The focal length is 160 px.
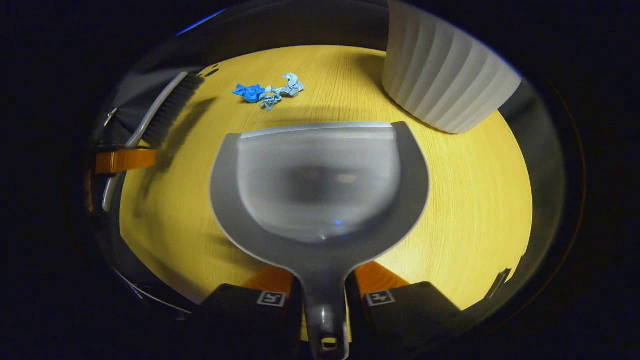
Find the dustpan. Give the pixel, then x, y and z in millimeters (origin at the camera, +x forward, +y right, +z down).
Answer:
(320,185), at (153, -1, 2)

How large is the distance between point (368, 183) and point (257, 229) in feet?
0.386

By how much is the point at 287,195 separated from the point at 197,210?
0.120 meters

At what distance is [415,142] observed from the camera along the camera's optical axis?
13.6 centimetres

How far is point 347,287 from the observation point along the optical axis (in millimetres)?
87

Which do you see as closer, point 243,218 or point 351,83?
point 243,218

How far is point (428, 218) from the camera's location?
142 millimetres

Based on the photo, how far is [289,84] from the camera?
0.549 ft

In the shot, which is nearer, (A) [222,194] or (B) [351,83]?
(A) [222,194]

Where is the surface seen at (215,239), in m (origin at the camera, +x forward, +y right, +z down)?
(0.140, -0.118, 0.071)

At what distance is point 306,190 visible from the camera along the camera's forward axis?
0.501ft

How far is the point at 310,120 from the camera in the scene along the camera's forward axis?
0.587 ft

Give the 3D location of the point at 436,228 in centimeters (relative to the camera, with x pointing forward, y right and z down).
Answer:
(13.7, 12.8, 5.6)

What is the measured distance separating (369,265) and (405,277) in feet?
0.223

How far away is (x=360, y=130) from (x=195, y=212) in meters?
0.221

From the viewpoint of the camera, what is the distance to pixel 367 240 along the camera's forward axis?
127 mm

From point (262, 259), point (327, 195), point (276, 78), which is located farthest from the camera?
point (276, 78)

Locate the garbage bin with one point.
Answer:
(444, 75)

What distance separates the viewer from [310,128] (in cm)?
16.0
